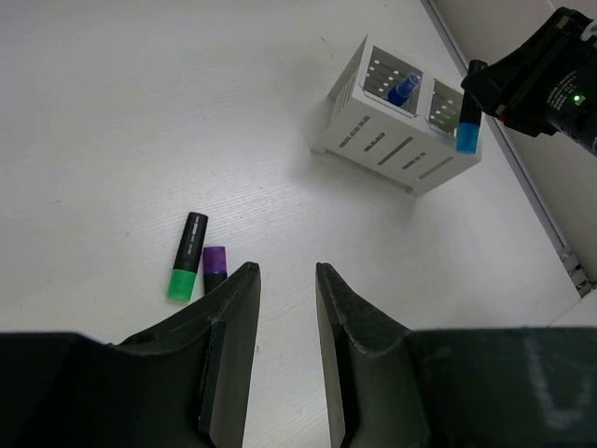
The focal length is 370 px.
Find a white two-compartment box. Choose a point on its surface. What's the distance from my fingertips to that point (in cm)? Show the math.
Where the fingertips would meet: at (286, 269), depth: about 14.9 cm
White two-compartment box: at (405, 142), depth: about 45.8 cm
Forward = object depth - fingertip depth = 45.8 - 14.9 = 30.9 cm
Right of the fingertips: about 13.7 cm
Down from the fingertips: about -12.5 cm
Total distance = sqrt(forward^2 + right^2 + down^2) = sqrt(30.9^2 + 13.7^2 + (-12.5)^2) = 36.0 cm
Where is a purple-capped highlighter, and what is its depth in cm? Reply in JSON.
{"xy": [215, 256], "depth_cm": 42.4}
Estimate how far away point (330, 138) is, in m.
0.49
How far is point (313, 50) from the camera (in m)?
0.58
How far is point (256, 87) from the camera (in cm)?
52.8
